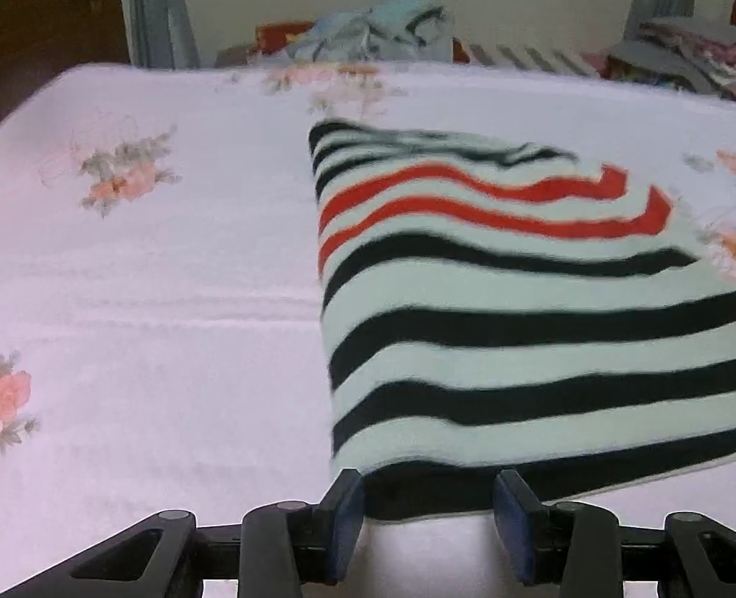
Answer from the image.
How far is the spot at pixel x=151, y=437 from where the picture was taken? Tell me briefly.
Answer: About 0.22 metres from the camera.
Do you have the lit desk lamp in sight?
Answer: Nope
